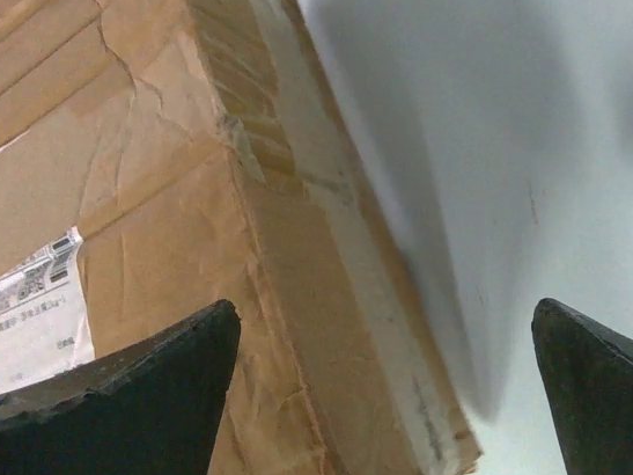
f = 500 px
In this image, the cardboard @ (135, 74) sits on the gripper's left.
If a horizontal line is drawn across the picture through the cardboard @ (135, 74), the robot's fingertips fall below it.
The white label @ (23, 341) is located 5.8 inches from the end effector's fingertips.
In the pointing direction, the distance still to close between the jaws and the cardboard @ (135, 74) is 3.3 inches.
